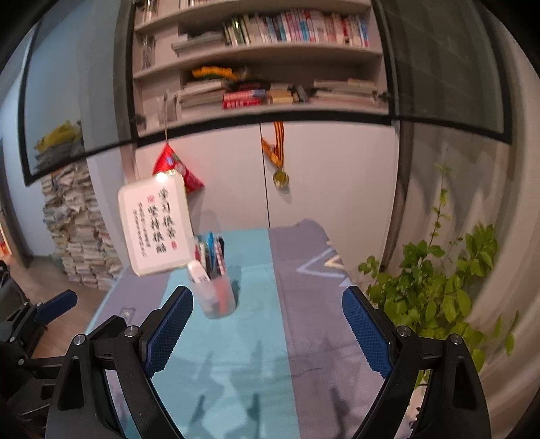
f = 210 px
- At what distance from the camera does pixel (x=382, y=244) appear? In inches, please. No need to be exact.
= 34
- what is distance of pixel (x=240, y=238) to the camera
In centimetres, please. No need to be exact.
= 60
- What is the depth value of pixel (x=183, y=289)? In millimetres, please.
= 103
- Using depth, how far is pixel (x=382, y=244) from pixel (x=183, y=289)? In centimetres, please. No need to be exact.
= 96
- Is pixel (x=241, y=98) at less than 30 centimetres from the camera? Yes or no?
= No.
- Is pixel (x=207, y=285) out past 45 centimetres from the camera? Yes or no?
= No.
